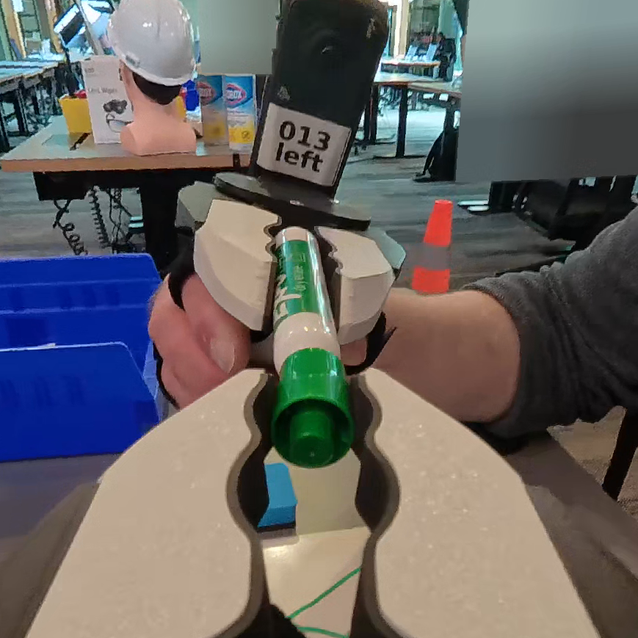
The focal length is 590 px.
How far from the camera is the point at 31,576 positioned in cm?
7.2

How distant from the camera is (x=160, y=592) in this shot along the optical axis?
0.069 metres

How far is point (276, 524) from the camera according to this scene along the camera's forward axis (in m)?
0.390

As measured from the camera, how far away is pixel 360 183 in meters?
5.054

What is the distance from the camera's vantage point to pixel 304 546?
0.370 metres

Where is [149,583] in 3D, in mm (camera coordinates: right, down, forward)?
(-22, 34, 71)

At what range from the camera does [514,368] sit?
426mm

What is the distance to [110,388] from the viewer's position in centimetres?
43.6

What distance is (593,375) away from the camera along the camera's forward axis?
428 mm

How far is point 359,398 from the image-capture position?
0.119 metres

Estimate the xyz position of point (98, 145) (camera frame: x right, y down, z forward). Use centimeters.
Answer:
(-67.6, -49.7, 193.4)
